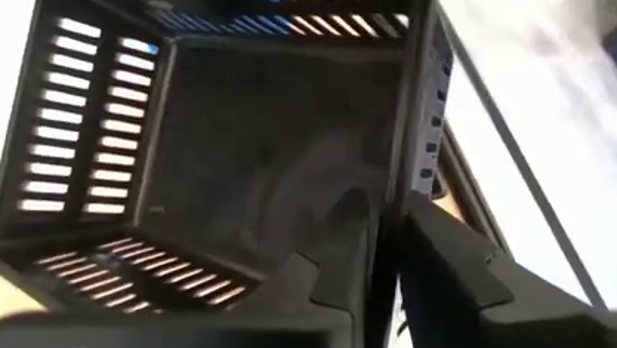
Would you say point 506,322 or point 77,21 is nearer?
point 506,322

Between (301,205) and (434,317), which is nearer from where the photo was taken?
(434,317)

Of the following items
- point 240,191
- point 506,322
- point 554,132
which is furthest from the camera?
point 554,132

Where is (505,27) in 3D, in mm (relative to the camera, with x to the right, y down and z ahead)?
(723, -537, 1675)

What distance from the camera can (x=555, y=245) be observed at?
4.499 ft

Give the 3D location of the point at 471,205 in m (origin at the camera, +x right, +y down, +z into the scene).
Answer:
(0.159, 0.030, 0.462)

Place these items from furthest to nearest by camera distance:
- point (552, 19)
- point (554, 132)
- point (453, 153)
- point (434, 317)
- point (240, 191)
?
1. point (552, 19)
2. point (554, 132)
3. point (453, 153)
4. point (240, 191)
5. point (434, 317)

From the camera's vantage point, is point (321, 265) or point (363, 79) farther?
point (363, 79)

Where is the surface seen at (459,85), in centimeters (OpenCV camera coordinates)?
(48.0, -28.2, 147.3)

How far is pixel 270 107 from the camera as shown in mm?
175

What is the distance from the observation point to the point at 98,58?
18.2 cm

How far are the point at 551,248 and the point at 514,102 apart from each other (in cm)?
47.4

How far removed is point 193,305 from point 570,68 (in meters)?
1.92

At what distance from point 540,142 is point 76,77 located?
1564mm

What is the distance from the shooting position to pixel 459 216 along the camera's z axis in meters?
0.46

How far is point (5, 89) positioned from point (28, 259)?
0.687 feet

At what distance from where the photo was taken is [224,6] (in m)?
0.16

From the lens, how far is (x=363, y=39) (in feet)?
0.50

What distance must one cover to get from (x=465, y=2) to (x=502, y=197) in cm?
74.7

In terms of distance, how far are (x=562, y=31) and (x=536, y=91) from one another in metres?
0.41

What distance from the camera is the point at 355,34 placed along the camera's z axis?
0.15 meters

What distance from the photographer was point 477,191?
465mm

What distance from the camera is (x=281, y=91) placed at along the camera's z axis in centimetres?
17.2
